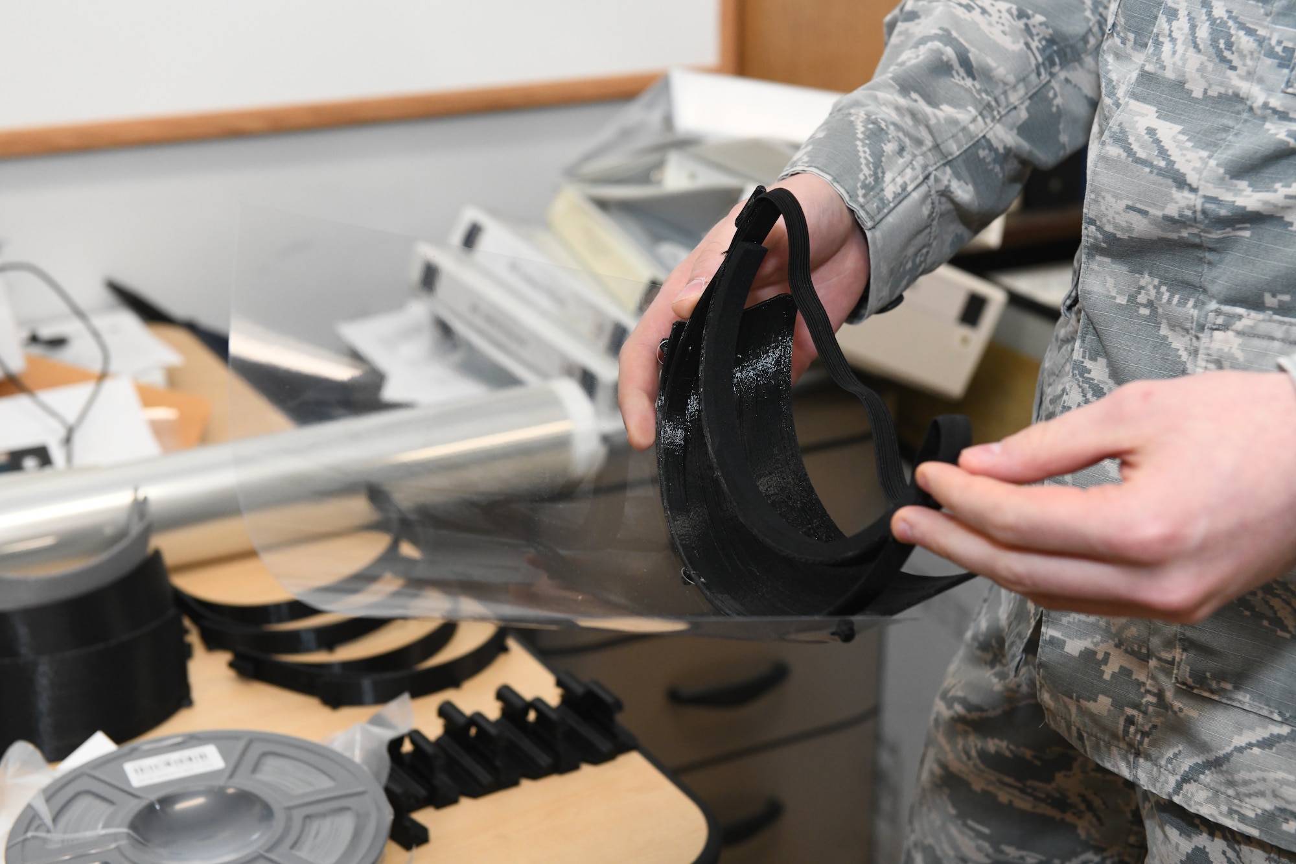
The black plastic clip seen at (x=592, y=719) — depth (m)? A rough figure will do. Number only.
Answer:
0.91
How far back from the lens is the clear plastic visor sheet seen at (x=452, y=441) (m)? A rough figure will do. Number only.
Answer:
0.88
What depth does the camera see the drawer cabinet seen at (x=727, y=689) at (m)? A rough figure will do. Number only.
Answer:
1.35
